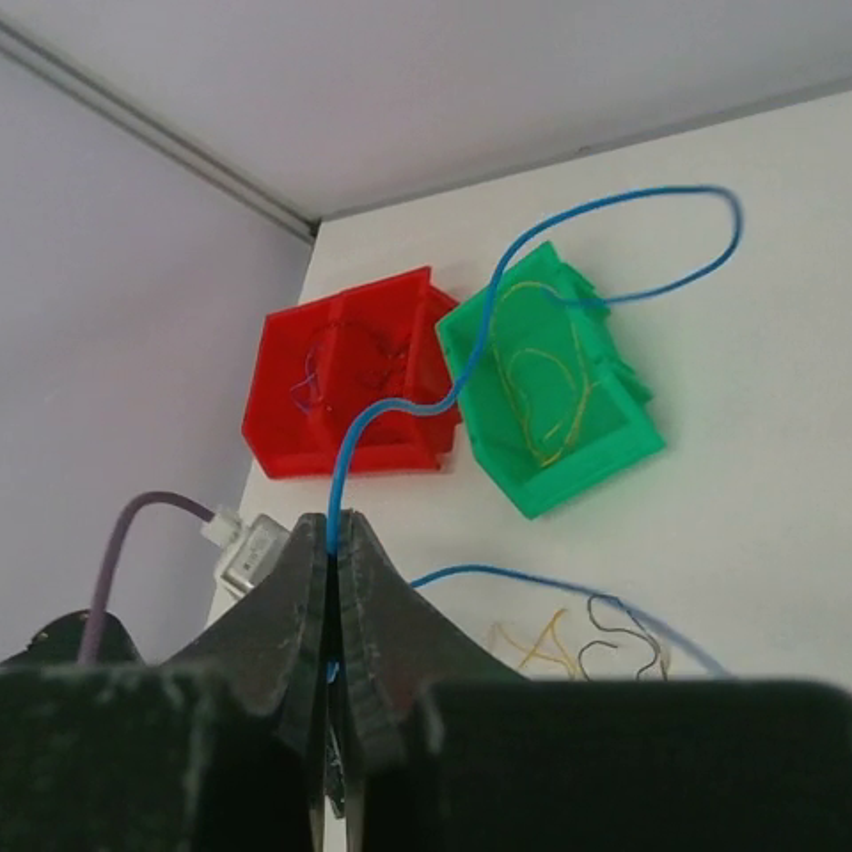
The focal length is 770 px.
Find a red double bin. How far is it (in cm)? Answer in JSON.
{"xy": [348, 350], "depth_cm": 75.8}
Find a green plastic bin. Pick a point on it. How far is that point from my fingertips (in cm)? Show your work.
Where the fingertips would meet: pixel (335, 525), depth ≈ 14.9 cm
Green plastic bin: pixel (552, 400), depth ≈ 62.0 cm
Ahead = object depth − fingertip depth = 62.0 − 14.9 = 47.1 cm
Right of the fingertips ≈ 17.2 cm
Down from the fingertips ≈ -4.4 cm
Straight-line distance = √(ahead² + right² + down²) = √(47.1² + 17.2² + (-4.4)²) = 50.3 cm
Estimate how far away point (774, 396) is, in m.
0.521
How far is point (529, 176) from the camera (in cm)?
74.8
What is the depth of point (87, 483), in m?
0.860
